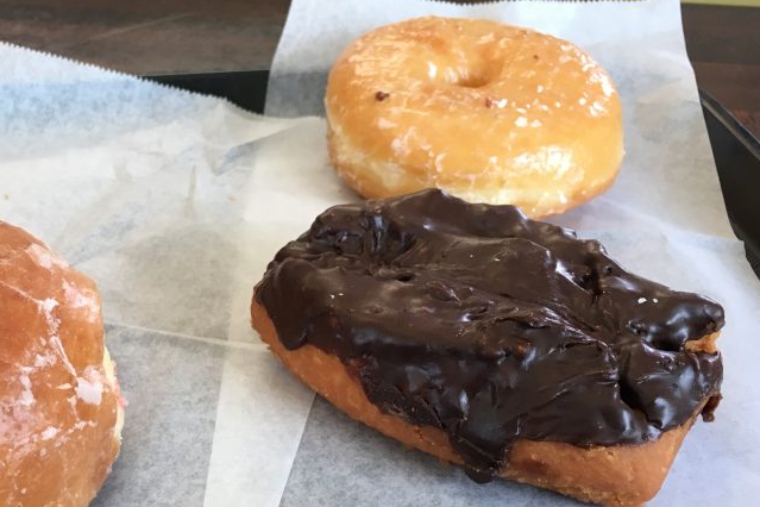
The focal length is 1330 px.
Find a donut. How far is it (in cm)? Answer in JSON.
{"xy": [492, 344], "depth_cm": 28.7}
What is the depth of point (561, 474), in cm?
28.7
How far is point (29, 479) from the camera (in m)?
0.27
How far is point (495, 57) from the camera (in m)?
0.39
